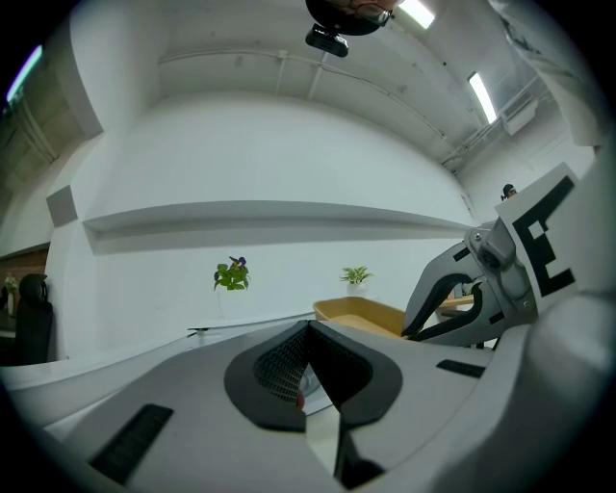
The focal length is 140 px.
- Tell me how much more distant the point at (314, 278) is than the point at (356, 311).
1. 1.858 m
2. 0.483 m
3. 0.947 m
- 2
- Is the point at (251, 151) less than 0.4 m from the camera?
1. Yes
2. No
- 2
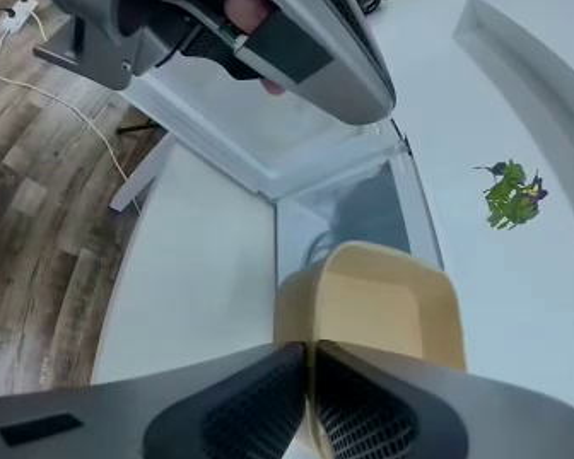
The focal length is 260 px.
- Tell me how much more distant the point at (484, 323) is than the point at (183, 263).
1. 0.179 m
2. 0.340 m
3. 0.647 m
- 1
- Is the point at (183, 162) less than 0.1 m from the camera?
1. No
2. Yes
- 1
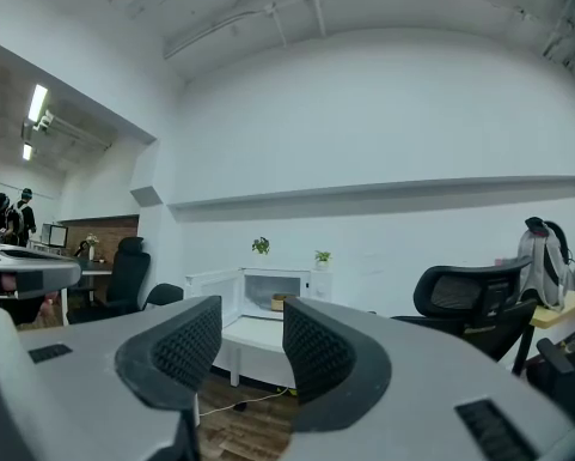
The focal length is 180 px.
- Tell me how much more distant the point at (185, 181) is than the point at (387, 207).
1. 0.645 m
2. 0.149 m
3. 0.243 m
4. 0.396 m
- 3
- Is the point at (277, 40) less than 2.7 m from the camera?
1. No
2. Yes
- 2
